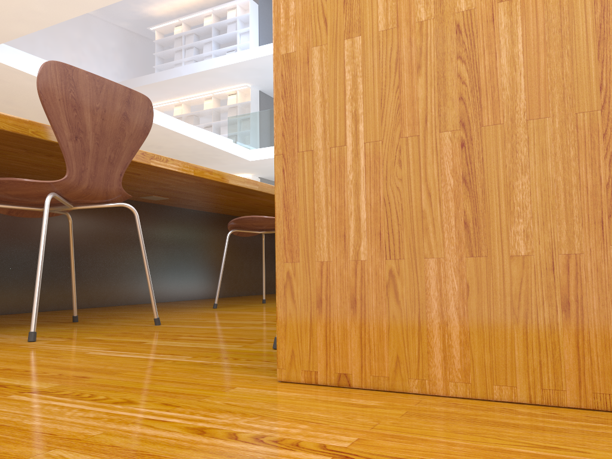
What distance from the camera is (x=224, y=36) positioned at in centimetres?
1227

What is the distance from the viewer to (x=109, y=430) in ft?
1.65

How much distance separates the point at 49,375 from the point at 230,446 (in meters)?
0.48

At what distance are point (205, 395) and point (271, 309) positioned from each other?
160 centimetres

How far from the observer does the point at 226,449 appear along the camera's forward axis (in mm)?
442

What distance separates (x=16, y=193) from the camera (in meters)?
1.38

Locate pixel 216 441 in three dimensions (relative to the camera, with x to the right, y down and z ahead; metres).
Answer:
(-0.08, 0.19, 0.46)

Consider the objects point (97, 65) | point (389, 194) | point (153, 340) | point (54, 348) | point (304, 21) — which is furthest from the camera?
point (97, 65)

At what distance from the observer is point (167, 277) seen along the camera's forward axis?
305 centimetres

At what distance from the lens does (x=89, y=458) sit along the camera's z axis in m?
0.43

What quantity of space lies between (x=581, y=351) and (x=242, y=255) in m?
3.27

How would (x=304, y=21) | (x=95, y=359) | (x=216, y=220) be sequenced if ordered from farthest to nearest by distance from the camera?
1. (x=216, y=220)
2. (x=95, y=359)
3. (x=304, y=21)

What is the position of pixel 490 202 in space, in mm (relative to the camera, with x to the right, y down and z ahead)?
(210, -31, 603)

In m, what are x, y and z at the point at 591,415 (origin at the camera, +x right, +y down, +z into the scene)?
(0.28, 0.18, 0.53)

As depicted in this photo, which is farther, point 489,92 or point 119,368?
point 119,368

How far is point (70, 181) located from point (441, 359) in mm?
1132

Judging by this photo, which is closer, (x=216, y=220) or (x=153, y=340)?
(x=153, y=340)

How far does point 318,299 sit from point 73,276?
130cm

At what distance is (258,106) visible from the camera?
39.4ft

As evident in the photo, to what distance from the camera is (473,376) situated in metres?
0.60

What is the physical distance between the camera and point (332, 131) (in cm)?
70

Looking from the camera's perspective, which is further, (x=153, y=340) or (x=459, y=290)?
(x=153, y=340)

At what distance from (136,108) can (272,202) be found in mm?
1529
